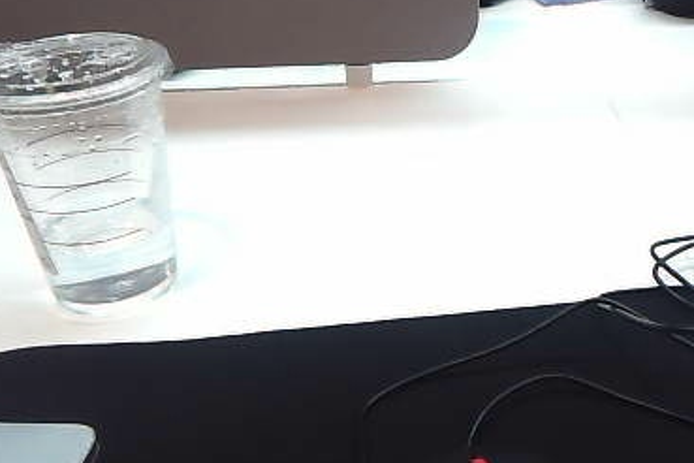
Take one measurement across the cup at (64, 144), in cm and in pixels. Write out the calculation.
True span ≈ 13.6 cm
Opposite edges: (63, 37), (68, 308)
Apparent span = sqrt((68 - 63)^2 + (308 - 37)^2) = 271 px
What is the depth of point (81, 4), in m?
0.712
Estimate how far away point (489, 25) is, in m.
0.887
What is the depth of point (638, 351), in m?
0.379
